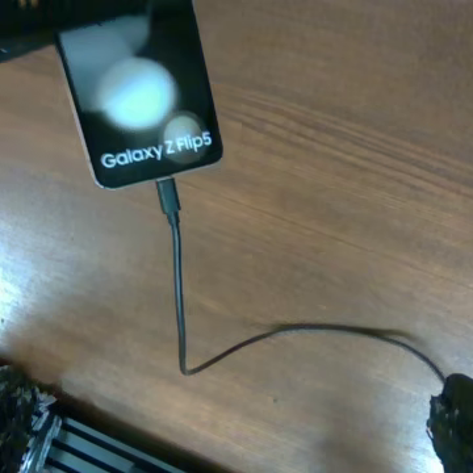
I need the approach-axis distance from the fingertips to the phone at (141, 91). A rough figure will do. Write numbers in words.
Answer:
one hundred forty-nine millimetres
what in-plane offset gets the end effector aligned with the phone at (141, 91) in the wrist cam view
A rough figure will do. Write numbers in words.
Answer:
forty-nine millimetres to the left, then forty-eight millimetres up
